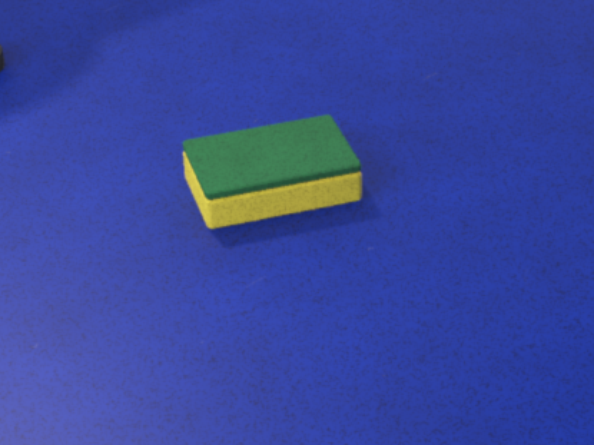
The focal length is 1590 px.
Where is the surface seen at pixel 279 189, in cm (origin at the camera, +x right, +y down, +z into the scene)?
(-1.0, -1.9, 94.2)

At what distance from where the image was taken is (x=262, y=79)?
42.88 inches

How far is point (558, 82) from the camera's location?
42.34 inches

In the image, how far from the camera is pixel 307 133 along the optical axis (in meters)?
0.978

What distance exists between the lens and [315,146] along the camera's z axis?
3.168ft

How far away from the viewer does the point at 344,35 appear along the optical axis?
44.82 inches

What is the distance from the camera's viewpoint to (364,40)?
1131 millimetres

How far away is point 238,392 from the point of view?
2.704 ft

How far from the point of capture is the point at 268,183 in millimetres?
936

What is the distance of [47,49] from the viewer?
113.2cm
